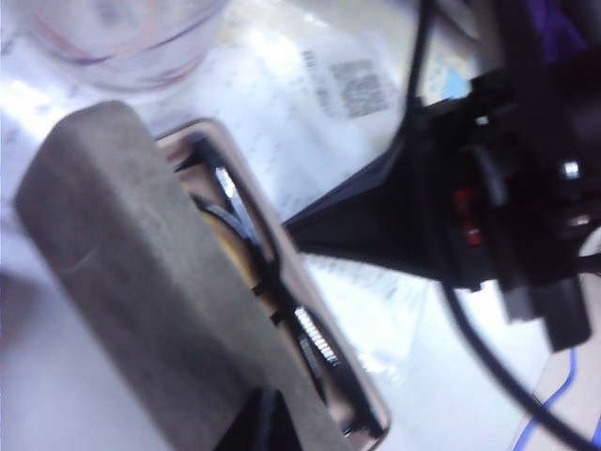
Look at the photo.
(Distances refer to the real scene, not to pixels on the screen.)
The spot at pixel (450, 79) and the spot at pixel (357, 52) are 0.067 m apart.
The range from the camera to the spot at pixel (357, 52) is 0.223 m.
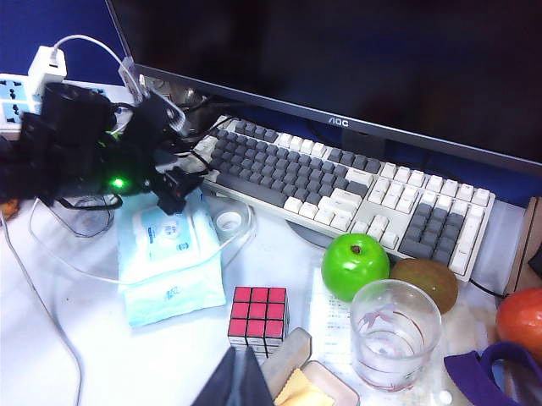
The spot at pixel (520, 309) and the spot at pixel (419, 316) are 0.100 m apart.
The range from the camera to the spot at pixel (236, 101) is 0.660 m.
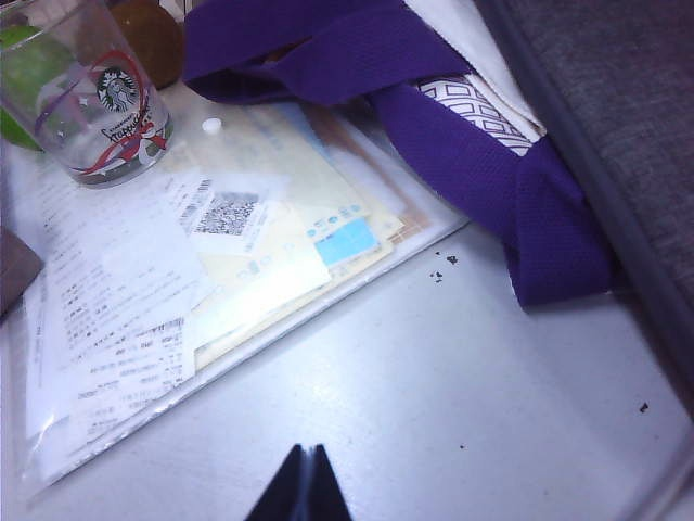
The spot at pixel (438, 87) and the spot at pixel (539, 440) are 0.149 m apart.
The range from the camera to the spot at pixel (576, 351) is 0.185 m.
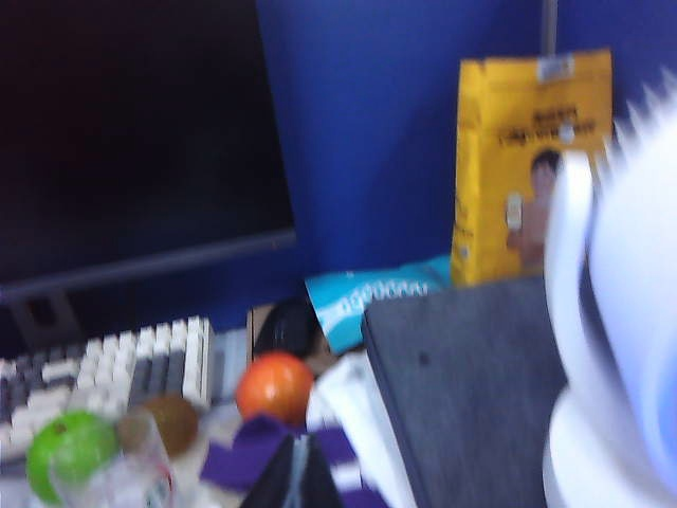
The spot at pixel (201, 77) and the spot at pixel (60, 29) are 0.112 m apart.
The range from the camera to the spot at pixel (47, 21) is 0.382 m.
